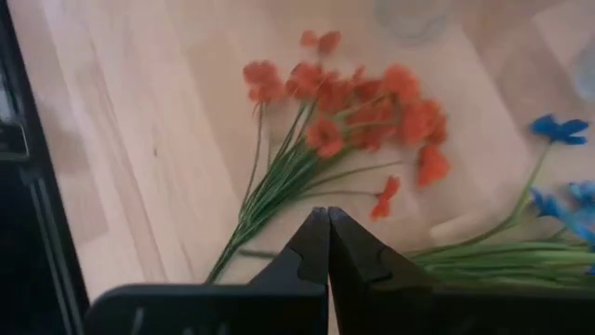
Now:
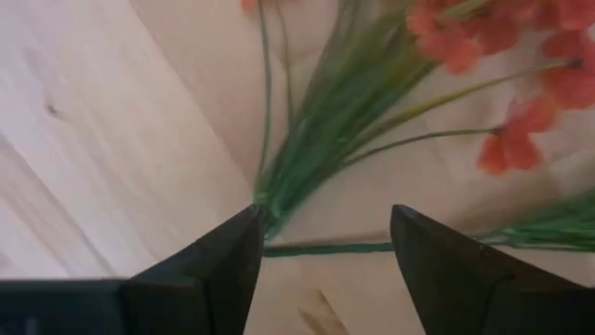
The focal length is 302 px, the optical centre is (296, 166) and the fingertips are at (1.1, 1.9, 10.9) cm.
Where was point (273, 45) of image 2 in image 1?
[264, 136]
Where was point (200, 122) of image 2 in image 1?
[221, 164]
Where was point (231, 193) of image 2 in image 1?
[230, 211]
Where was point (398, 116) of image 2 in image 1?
[327, 177]
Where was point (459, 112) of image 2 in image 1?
[361, 179]
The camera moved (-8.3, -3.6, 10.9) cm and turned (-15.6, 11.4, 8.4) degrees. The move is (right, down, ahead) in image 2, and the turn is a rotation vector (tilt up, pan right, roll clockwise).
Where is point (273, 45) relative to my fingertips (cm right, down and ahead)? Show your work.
Same point in image 1: (264, 136)
Lens distortion: small
Without the rotation = (264, 136) rotated by (15.6, -11.4, -8.4) degrees = (185, 55)
Shift in x = 185 - 273 = -88 px
Pixels from centre = 185 - 296 = -111 px
Depth = (focal length * move right - pixels from centre * move ahead) / shift = (302 * (-8.3) - (-111) * 10.9) / (-88) = (-2506.6 - (-1209.9)) / (-88) = -1296.7 / (-88) = 14.7 cm
Right of the camera = (x - centre x) * depth / focal length = (273 - 296) * 14.7 / 302 = -1.1 cm
Down from the camera = (y - centre y) * depth / focal length = (45 - 166) * 14.7 / 302 = -5.9 cm
Offset = (right, down, depth) - fingertips = (-1.1, -5.9, 14.7) - (1.1, 1.9, 10.9) = (-2.2, -7.8, 3.8) cm
Between the fingers? no
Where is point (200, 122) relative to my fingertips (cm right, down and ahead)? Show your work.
Same point in image 1: (221, 164)
Lens distortion: small
Without the rotation = (221, 164) rotated by (15.6, -11.4, -8.4) degrees = (143, 93)
Shift in x = 143 - 200 = -57 px
Pixels from centre = 143 - 296 = -153 px
Depth = (focal length * move right - pixels from centre * move ahead) / shift = (302 * (-8.3) - (-153) * 10.9) / (-57) = (-2506.6 - (-1667.7)) / (-57) = -838.9 / (-57) = 14.7 cm
Right of the camera = (x - centre x) * depth / focal length = (200 - 296) * 14.7 / 302 = -4.7 cm
Down from the camera = (y - centre y) * depth / focal length = (122 - 166) * 14.7 / 302 = -2.1 cm
Offset = (right, down, depth) - fingertips = (-4.7, -2.1, 14.7) - (1.1, 1.9, 10.9) = (-5.8, -4.0, 3.8) cm
Between the fingers? no
